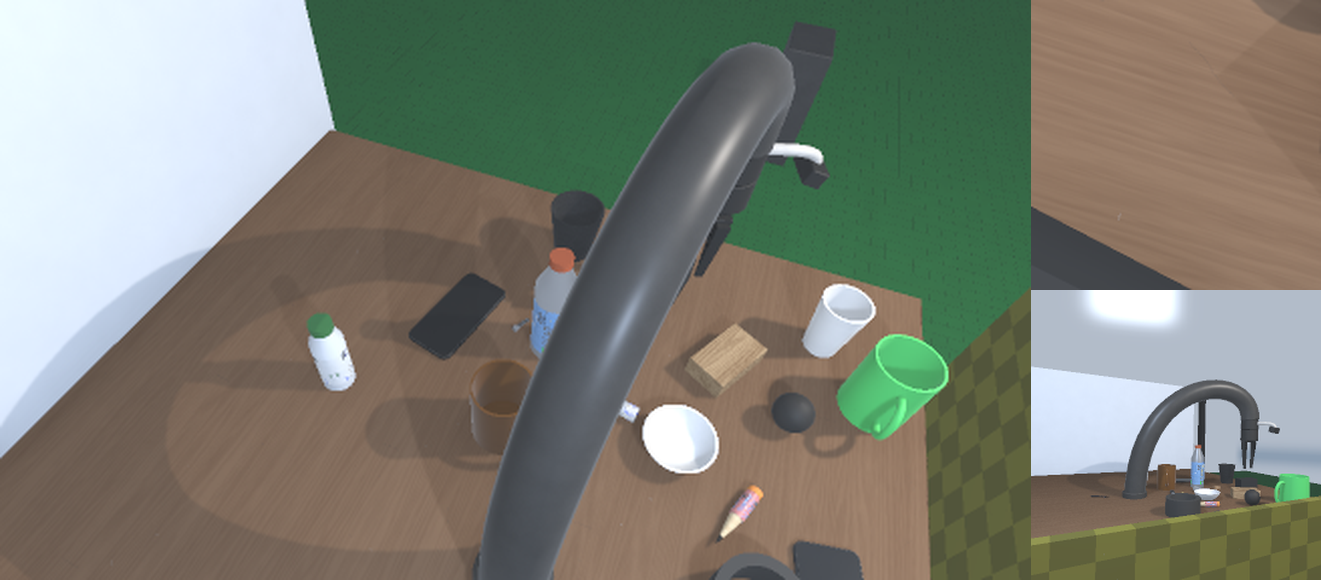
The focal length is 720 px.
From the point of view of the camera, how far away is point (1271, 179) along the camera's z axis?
0.257 m

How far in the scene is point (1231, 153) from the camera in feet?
0.832

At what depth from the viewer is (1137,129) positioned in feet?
0.816

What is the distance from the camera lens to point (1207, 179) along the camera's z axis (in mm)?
255

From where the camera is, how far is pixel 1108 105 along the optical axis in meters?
0.246
